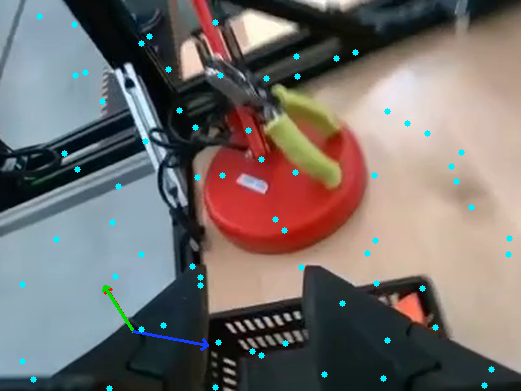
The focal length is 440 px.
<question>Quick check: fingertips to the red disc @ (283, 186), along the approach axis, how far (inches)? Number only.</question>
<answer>10.3</answer>
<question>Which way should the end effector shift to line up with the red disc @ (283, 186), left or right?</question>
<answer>right</answer>
